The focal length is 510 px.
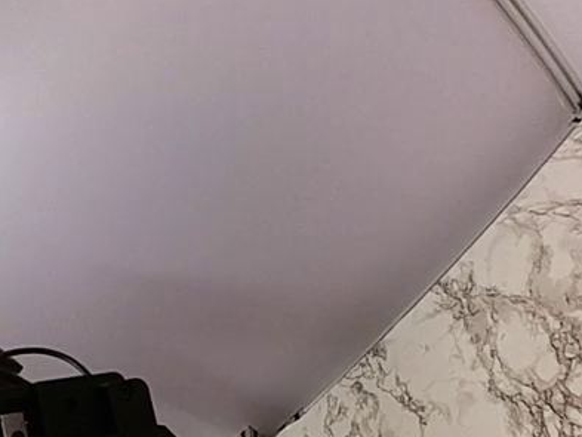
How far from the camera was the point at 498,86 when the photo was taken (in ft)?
2.272

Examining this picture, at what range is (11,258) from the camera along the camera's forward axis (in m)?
0.645

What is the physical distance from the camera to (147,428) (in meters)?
0.182

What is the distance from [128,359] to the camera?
2.313 ft

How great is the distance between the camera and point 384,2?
0.647m

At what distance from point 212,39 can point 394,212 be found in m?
0.341

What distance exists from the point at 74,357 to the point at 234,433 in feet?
0.911

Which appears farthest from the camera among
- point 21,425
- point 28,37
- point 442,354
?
point 28,37

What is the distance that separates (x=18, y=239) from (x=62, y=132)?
16.2 cm

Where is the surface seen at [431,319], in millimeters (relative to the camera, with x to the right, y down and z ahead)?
(174, 123, 606)

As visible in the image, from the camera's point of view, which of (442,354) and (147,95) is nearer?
(442,354)

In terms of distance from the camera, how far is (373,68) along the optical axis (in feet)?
2.177

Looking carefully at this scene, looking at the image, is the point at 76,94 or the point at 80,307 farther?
the point at 80,307

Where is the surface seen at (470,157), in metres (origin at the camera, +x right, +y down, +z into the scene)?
(0.259, -0.090, 0.707)

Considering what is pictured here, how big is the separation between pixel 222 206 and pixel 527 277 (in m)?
0.392

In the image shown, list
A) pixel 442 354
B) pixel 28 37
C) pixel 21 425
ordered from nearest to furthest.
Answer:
pixel 21 425, pixel 442 354, pixel 28 37

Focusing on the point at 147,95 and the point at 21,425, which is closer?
the point at 21,425

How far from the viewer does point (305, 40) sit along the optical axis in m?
0.643

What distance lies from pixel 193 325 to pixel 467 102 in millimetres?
503

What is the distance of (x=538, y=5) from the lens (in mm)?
627

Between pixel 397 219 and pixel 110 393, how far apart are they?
1.886ft

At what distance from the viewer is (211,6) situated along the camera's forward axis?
2.017 ft

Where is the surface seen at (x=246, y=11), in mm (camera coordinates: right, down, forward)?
(-57, -268, 623)
